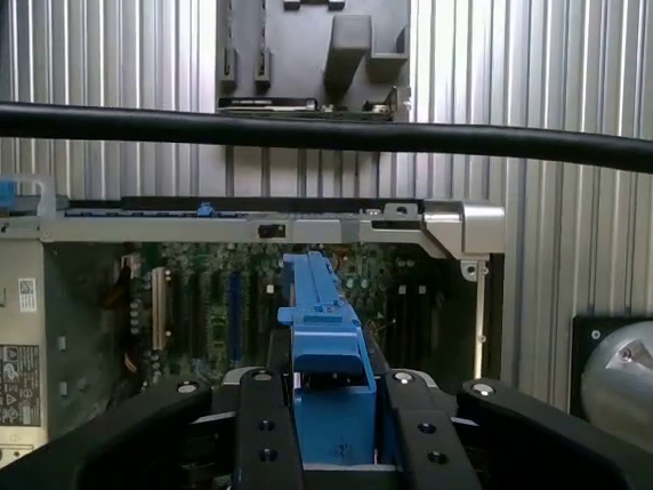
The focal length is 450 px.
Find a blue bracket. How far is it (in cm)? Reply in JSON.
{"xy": [335, 415], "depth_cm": 11.1}
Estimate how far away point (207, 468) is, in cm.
10.1
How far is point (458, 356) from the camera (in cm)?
37.9
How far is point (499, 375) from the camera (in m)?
0.328
